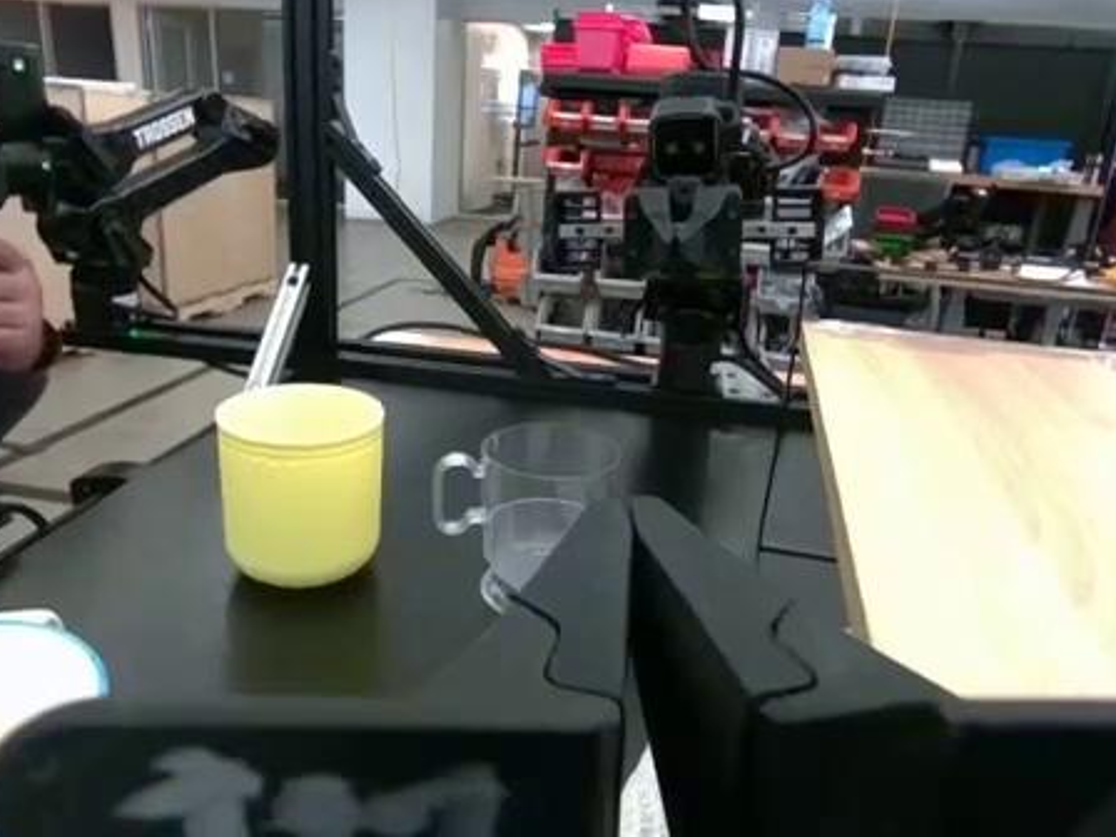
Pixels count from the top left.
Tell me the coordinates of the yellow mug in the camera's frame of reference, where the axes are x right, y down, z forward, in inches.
(-5.4, 1.4, 15.6)
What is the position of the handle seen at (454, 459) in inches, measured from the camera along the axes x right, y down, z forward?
(-1.9, 1.4, 16.5)
